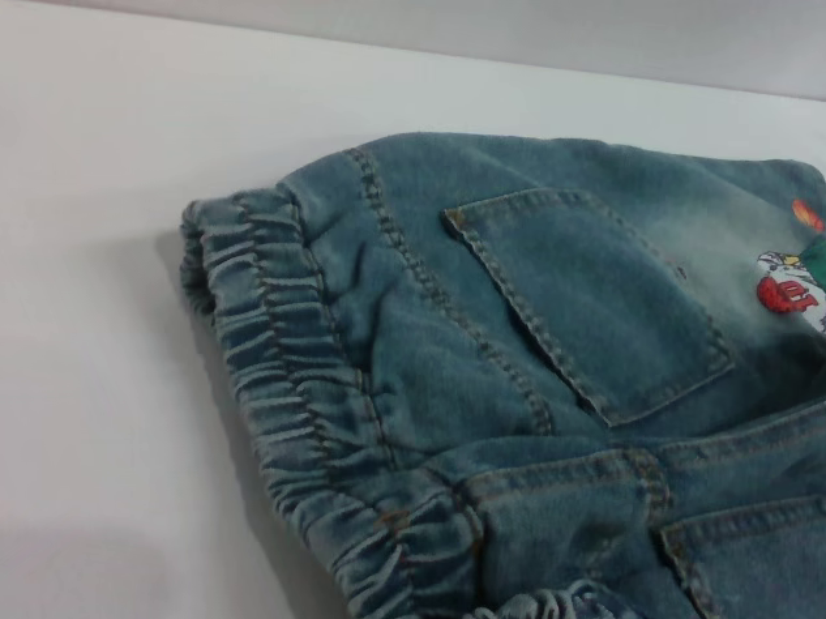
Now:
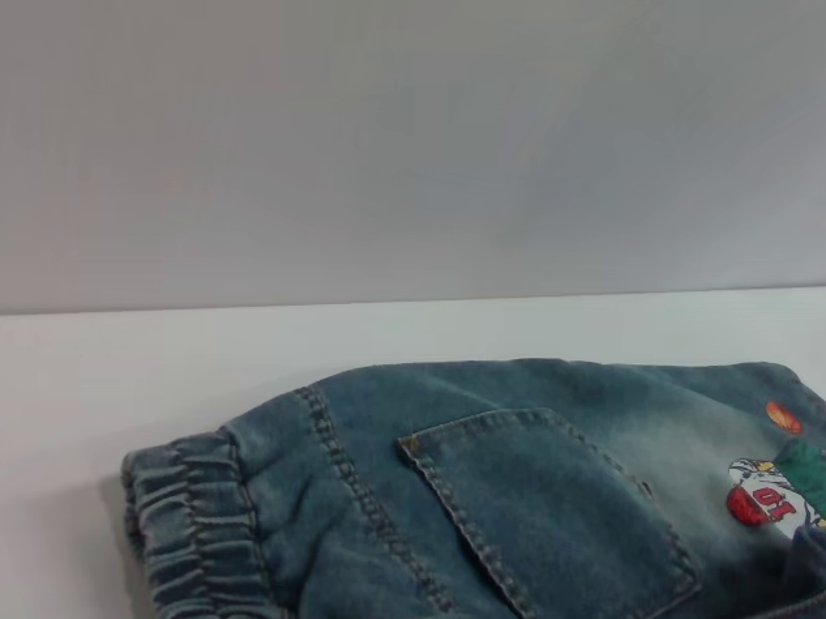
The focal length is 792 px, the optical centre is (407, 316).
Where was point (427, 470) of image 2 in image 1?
[474, 243]
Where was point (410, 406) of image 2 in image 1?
[456, 181]
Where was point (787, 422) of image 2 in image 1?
[811, 220]
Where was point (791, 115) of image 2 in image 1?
out of view
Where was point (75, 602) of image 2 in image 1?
[143, 349]
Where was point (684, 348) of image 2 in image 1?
[716, 142]
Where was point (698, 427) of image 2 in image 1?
[731, 219]
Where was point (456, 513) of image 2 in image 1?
[504, 286]
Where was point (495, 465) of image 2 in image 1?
[540, 244]
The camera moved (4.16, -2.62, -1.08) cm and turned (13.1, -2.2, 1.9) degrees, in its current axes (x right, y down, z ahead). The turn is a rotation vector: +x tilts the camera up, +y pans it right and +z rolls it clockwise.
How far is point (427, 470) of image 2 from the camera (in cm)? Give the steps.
Match in image 1: (474, 243)
Lens distortion: small
With the camera's turn undone = (474, 243) rotated by (-13.1, 2.2, -1.9) degrees = (506, 422)
Shift in x = 506 - 427 = 79 px
Pixels from centre = 506 - 407 = 99 px
Depth = (focal length * move right - pixels from centre * move ahead) / shift = (792 * 4.16 - 99 * (-1.08)) / 79 = (3294.72 - (-106.92)) / 79 = 3401.64 / 79 = 43.1 cm
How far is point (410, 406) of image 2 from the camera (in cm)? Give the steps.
Match in image 1: (456, 181)
Lens distortion: small
With the camera's turn undone = (456, 181) rotated by (-13.1, 2.2, -1.9) degrees = (484, 361)
Shift in x = 484 - 410 = 74 px
Pixels from centre = 484 - 407 = 77 px
Depth = (focal length * move right - pixels from centre * move ahead) / shift = (792 * 4.16 - 77 * (-1.08)) / 74 = (3294.72 - (-83.16)) / 74 = 3377.88 / 74 = 45.6 cm
